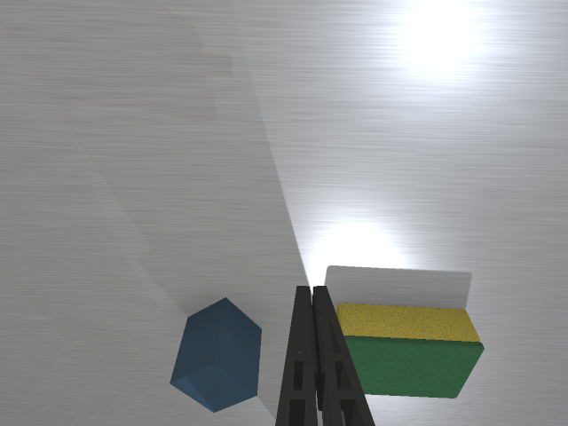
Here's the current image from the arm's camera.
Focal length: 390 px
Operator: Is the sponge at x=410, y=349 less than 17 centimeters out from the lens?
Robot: Nope
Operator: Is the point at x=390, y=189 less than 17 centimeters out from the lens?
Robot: Nope
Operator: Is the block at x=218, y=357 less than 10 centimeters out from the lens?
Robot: Nope
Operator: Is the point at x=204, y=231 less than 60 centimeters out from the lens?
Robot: Yep
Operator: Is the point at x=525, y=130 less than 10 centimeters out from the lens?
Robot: Nope
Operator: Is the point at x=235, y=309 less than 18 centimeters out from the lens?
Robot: Nope
